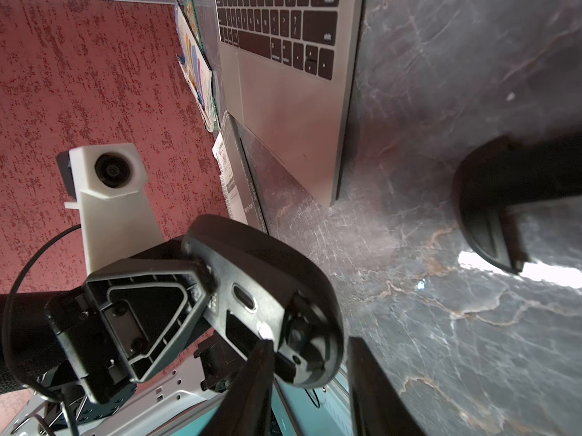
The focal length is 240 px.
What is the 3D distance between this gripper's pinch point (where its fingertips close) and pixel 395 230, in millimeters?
99

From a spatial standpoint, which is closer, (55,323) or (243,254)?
(243,254)

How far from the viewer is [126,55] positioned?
2.057 ft

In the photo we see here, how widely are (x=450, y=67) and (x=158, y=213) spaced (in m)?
0.707

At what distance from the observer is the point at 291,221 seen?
323 millimetres

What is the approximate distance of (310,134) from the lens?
0.205 meters

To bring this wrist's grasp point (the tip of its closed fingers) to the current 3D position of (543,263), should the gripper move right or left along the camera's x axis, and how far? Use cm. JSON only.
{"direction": "right", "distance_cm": 9.4}

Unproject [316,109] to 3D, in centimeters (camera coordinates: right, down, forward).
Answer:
(2.0, -7.9, 18.7)

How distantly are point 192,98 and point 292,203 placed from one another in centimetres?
55.6

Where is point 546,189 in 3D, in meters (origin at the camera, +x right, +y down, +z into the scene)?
(0.092, -0.009, 0.082)

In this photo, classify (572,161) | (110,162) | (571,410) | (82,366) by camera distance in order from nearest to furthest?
(572,161)
(571,410)
(82,366)
(110,162)

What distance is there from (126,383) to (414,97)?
8.99 inches

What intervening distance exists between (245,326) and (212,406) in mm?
370

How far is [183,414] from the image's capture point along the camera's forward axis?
381 mm

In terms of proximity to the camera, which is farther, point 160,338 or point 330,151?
point 330,151

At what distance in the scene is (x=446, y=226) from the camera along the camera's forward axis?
0.414 ft

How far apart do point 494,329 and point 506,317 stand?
0.010 m

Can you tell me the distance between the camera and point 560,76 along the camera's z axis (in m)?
0.074

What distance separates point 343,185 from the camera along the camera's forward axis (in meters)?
0.198

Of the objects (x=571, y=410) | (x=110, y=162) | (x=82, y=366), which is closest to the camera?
(x=571, y=410)

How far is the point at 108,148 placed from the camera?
0.163 metres

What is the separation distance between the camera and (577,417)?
95mm

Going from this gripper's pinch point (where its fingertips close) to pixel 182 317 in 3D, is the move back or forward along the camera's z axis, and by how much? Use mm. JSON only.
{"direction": "forward", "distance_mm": 39}

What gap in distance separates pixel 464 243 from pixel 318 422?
0.489 metres

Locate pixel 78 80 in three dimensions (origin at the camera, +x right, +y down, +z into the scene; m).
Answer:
(-0.491, -0.298, 0.594)

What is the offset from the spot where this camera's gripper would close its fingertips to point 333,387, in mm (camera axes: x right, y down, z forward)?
(54, 174, 250)

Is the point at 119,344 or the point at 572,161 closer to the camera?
the point at 572,161
